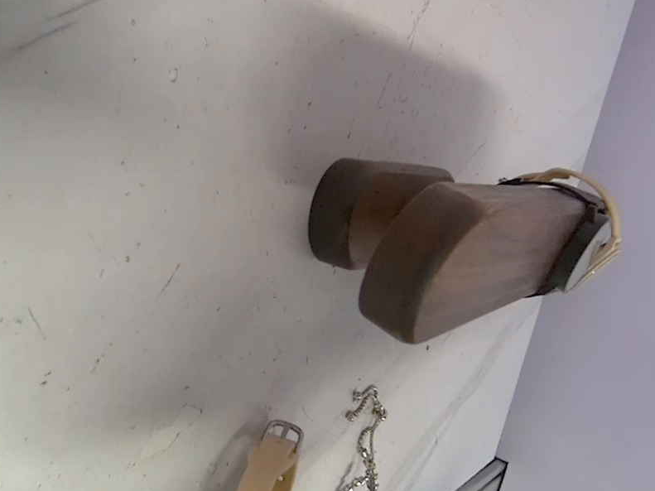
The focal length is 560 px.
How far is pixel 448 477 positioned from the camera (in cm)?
60.0

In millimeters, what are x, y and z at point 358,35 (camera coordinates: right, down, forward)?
(10, -88, 270)

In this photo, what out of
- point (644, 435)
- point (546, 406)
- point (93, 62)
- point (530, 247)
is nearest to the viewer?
point (93, 62)

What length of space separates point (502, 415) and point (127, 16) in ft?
2.174

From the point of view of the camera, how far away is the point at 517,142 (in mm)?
503

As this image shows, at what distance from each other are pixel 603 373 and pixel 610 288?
0.317 feet

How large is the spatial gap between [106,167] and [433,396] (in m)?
0.386

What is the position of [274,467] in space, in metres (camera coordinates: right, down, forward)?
(-0.025, 0.096, 0.254)

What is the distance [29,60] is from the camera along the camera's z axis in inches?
5.40

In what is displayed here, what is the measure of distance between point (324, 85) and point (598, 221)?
0.151m

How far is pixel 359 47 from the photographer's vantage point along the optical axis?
0.273 metres

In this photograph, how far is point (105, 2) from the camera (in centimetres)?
15.4

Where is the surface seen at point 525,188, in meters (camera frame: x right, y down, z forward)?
(0.077, -0.021, 0.259)

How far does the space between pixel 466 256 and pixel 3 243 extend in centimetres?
13.9

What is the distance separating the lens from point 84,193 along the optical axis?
16.0cm

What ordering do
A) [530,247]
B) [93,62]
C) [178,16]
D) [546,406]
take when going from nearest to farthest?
[93,62] < [178,16] < [530,247] < [546,406]

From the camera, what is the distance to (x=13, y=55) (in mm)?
133

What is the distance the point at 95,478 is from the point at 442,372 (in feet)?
1.160

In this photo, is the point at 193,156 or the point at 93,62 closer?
the point at 93,62

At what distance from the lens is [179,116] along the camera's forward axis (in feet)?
0.613

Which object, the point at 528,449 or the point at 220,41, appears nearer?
the point at 220,41

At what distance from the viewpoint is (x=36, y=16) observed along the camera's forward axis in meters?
0.137
